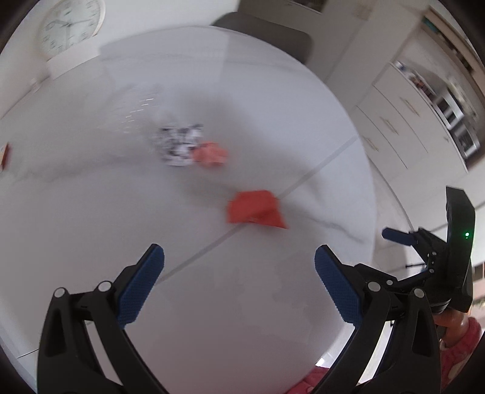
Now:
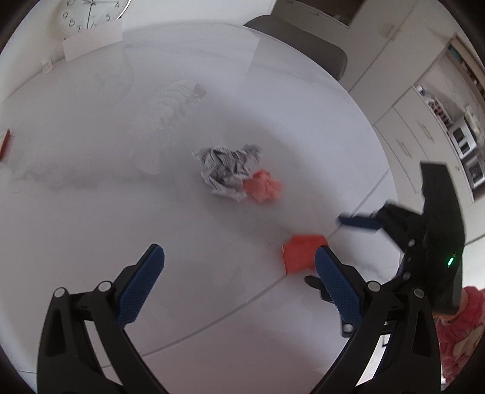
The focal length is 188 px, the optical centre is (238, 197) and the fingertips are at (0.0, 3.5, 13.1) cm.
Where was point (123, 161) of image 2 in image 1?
[100, 150]
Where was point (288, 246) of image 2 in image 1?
[233, 201]
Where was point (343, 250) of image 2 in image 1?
[299, 208]
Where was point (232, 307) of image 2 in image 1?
[186, 257]
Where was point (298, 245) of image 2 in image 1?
[243, 200]
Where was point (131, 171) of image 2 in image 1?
[106, 156]
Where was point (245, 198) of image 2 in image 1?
[194, 165]
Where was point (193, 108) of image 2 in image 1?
[157, 102]
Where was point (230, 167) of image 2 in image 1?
[177, 140]
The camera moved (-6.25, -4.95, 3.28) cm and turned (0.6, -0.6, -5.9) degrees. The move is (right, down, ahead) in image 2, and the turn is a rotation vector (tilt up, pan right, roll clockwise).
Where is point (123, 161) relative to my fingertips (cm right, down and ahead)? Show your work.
Match in image 1: (100, 150)
Lens distortion: too large to triangulate
Depth by eye ≈ 20.2 cm
Right of the camera ≈ -14.5 cm
Down from the camera ≈ -4.5 cm
Offset = (right, down, depth) - fingertips = (-14.5, -4.5, 20.2) - (0.0, 3.5, 13.1) = (-14.5, -8.0, 7.1) cm
Between the fingers? no
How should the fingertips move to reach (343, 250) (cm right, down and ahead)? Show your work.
Match in image 1: (299, 208)
Lens distortion: too large to triangulate
Depth by eye ≈ 23.3 cm
Right of the camera ≈ 15.2 cm
Down from the camera ≈ 7.7 cm
Offset = (right, down, depth) - fingertips = (15.2, 7.7, 23.3) - (0.0, 3.5, 13.1) = (15.2, 4.2, 10.2) cm
Between the fingers? no
